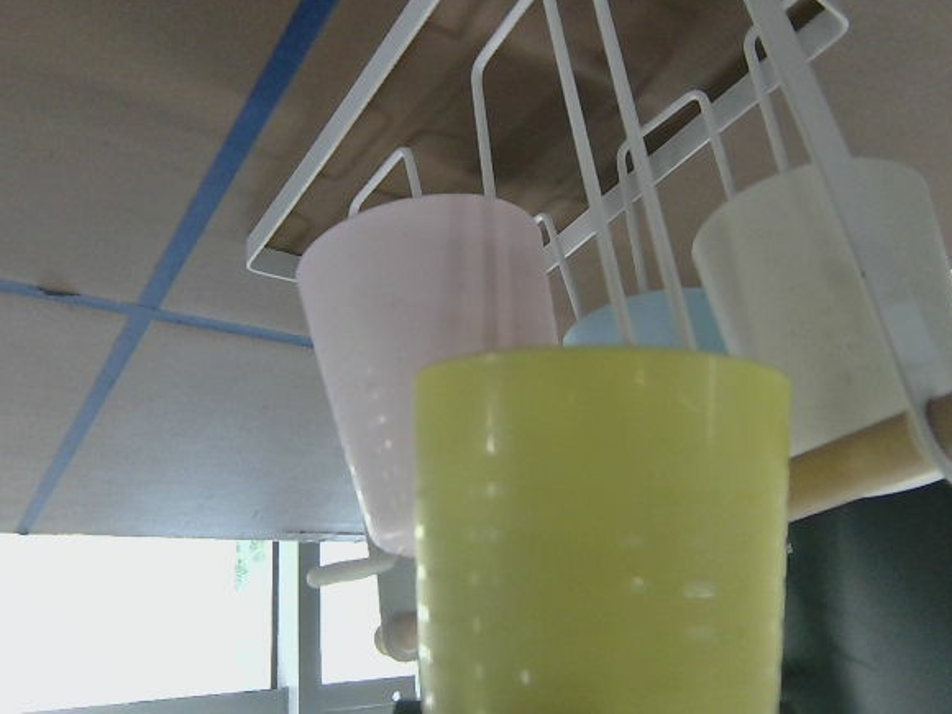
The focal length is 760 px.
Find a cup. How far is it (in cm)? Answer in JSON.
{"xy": [603, 485], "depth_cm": 10.2}
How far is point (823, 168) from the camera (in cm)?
17.8
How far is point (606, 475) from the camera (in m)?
0.102
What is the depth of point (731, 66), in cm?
28.5
